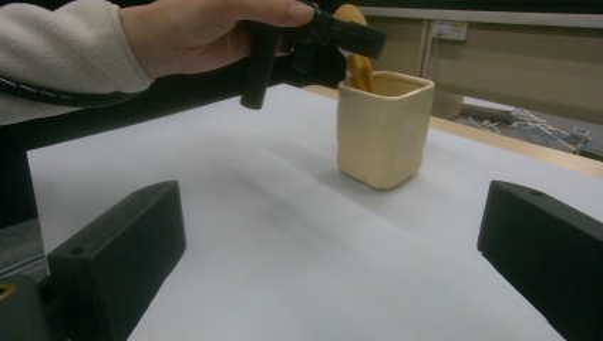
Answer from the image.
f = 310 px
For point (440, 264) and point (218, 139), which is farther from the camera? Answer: Point (218, 139).
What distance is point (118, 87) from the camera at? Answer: 276 millimetres.
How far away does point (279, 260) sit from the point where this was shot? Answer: 269 millimetres.
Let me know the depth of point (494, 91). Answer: 1470 millimetres.
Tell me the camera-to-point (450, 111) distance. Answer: 2052 millimetres.
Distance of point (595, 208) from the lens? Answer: 309 millimetres.
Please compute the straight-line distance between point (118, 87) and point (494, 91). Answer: 1644 millimetres.
